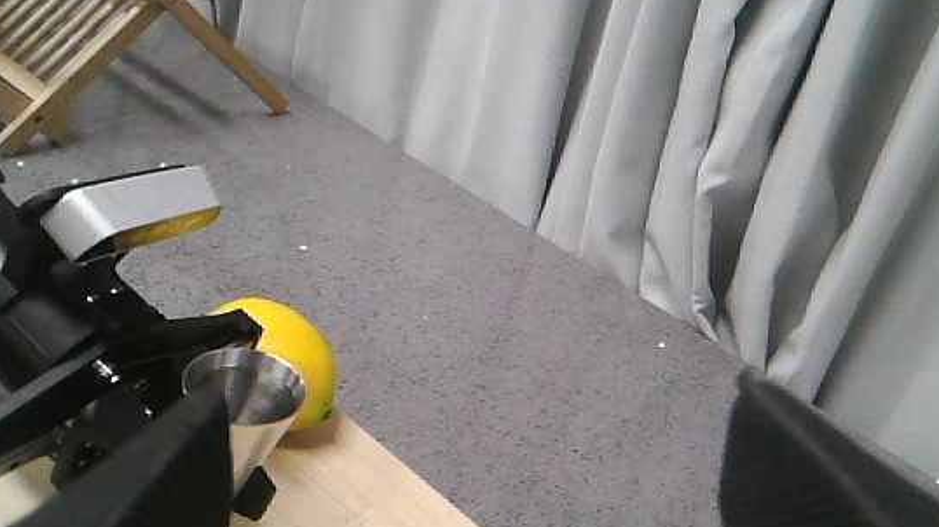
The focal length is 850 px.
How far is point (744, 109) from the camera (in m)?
0.628
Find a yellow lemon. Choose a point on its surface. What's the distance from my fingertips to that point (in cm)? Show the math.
Where the fingertips would meet: at (496, 446), depth ~ 11.7 cm
Yellow lemon: at (288, 337), depth ~ 46.6 cm
Ahead = object depth - fingertip depth = 46.6 - 11.7 = 34.9 cm
Right of the fingertips ~ -11.1 cm
Down from the fingertips ~ 3.6 cm
Straight-line distance = sqrt(ahead**2 + right**2 + down**2) = sqrt(34.9**2 + (-11.1)**2 + 3.6**2) = 36.8 cm
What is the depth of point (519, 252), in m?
0.775
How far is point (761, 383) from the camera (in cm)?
11.4
